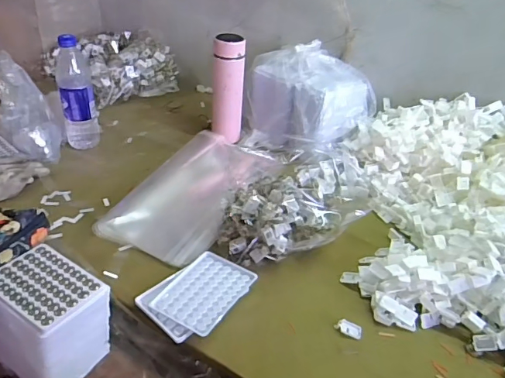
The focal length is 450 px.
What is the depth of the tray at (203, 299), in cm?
61.8
